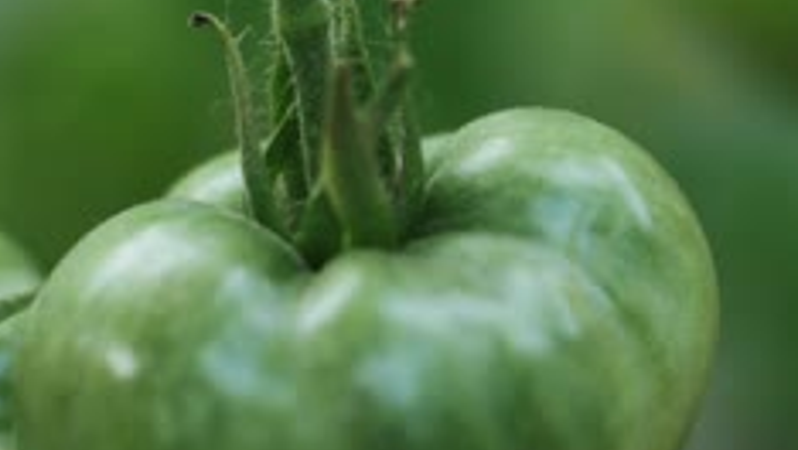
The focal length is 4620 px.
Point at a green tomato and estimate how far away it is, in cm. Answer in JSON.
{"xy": [370, 397], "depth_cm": 48.4}
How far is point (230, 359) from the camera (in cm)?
48.8
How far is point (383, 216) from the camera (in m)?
0.501
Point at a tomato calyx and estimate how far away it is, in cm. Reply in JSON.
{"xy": [346, 148], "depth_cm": 48.9}
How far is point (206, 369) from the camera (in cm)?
48.8
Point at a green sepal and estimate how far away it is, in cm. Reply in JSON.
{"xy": [247, 131], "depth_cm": 50.2}
